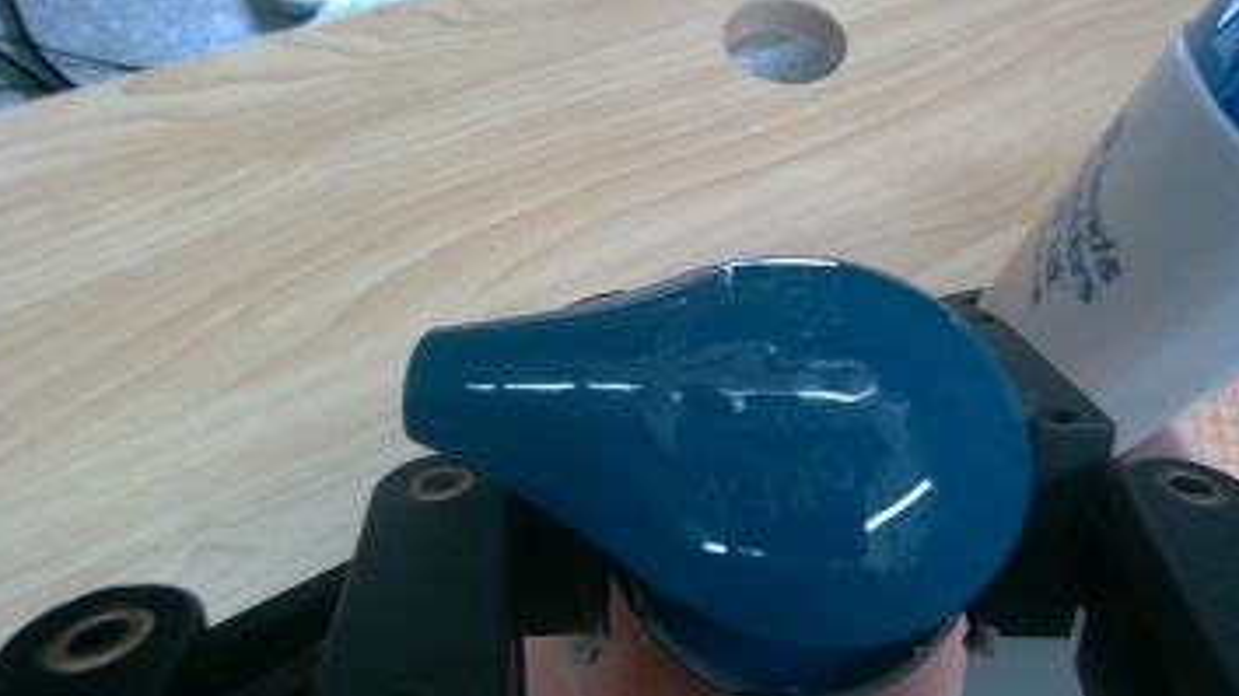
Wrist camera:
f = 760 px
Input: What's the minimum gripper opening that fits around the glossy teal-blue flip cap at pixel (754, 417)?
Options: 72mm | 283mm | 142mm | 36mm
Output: 36mm
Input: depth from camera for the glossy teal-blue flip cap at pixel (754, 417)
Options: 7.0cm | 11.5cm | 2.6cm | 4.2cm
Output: 7.0cm
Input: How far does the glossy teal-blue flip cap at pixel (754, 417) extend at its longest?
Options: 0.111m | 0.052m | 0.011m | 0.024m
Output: 0.052m
